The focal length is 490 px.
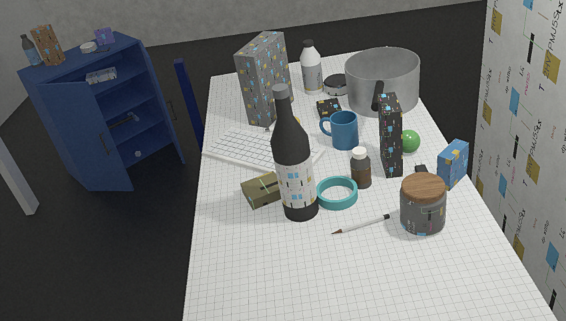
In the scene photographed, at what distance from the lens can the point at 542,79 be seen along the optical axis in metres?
1.347

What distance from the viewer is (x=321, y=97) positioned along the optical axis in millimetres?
1449

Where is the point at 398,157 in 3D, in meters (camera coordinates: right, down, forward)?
(0.252, -0.007, 1.072)

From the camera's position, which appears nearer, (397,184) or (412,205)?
(412,205)

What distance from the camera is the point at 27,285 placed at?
225.9 cm

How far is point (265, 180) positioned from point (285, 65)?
0.406 meters

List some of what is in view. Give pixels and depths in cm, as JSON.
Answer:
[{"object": "box", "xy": [261, 74], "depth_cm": 128.1}, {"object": "jar", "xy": [422, 204], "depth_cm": 90.2}, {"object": "bottle", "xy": [292, 160], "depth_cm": 94.1}, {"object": "ball", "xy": [410, 141], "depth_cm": 113.2}]

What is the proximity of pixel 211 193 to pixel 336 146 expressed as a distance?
0.329 m

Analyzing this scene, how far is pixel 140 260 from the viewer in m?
2.279

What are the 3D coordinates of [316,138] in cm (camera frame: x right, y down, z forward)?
(8.8, -5.7, 128.0)

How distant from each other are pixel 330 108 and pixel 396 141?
1.105 feet

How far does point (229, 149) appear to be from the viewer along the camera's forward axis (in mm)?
1271

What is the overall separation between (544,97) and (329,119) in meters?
0.623

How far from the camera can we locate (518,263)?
866 millimetres

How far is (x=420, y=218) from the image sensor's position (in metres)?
0.918

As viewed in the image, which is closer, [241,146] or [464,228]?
[464,228]

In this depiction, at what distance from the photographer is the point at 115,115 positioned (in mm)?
2760

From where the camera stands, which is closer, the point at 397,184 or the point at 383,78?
the point at 397,184
